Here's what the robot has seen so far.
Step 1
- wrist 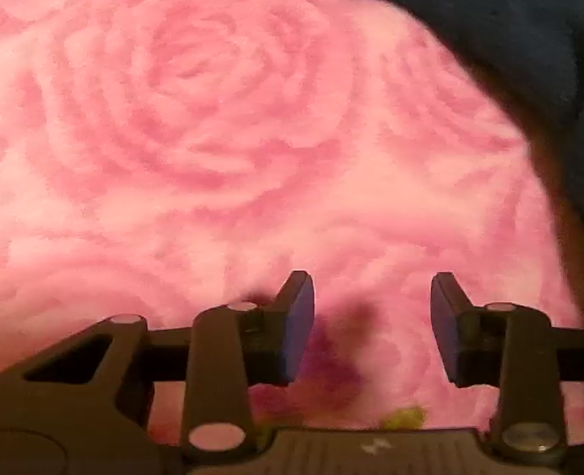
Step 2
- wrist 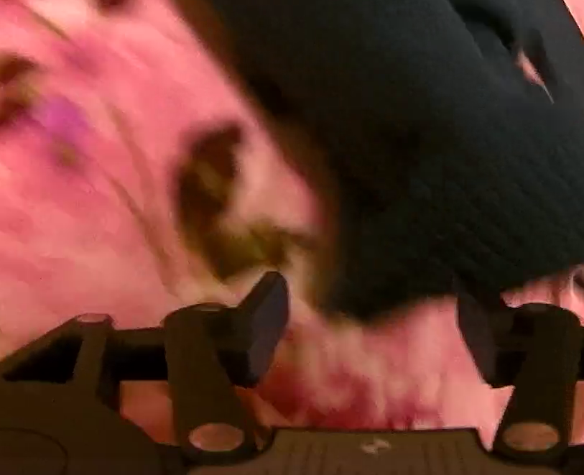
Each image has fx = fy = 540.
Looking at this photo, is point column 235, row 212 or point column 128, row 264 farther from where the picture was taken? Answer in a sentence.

Point column 235, row 212 is the more distant one.

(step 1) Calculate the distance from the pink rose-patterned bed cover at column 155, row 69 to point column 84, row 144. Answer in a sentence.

I get 41 mm.

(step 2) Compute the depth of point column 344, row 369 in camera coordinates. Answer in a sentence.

The depth is 213 mm.

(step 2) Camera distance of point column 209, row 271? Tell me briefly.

About 179 mm from the camera.

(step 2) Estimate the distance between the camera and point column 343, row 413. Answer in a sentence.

The depth is 210 mm.

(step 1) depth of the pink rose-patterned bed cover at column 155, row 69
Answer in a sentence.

I'd estimate 195 mm.

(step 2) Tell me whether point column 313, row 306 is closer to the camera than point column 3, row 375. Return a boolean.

false

